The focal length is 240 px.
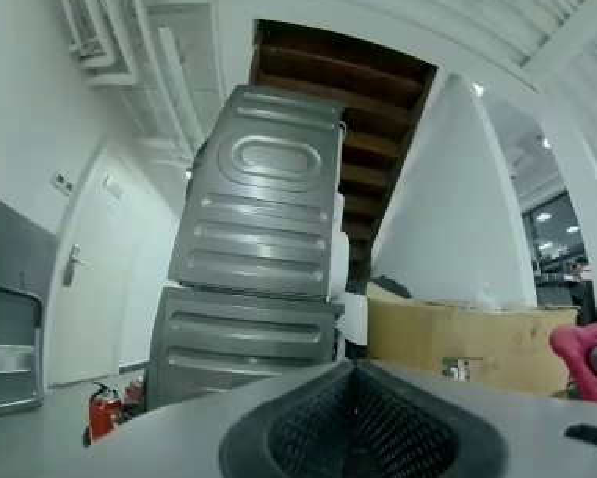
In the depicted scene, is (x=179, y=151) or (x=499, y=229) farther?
(x=179, y=151)

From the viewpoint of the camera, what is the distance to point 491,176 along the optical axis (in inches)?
37.14

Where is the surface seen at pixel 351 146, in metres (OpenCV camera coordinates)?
(0.393, -0.726, 1.743)

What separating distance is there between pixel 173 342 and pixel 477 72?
2.156 m

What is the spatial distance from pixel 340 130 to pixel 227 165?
457mm

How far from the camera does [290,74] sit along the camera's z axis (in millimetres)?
1546

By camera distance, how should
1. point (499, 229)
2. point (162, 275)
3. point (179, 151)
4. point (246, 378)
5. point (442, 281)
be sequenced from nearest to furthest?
1. point (246, 378)
2. point (499, 229)
3. point (442, 281)
4. point (179, 151)
5. point (162, 275)

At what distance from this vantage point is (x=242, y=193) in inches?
30.03

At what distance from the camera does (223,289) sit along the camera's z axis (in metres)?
0.664

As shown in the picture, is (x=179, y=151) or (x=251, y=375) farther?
(x=179, y=151)

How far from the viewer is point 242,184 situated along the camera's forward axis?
774mm

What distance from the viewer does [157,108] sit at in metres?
1.909

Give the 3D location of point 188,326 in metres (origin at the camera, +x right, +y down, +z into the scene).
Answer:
(-0.307, 0.234, 0.621)

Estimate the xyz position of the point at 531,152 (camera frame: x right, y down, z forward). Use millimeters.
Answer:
(2750, -1122, 1906)

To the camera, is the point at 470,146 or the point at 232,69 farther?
the point at 232,69

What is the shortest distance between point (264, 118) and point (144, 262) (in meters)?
2.688

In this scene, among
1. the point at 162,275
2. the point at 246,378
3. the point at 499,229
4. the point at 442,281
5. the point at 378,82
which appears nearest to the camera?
the point at 246,378

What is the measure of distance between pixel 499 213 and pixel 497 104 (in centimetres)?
140.1

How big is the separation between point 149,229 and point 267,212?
2778 millimetres

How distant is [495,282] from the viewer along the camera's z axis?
2.763ft

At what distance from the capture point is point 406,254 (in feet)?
5.888

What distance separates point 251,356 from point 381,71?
1828 millimetres

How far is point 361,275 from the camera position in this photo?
8.519 ft
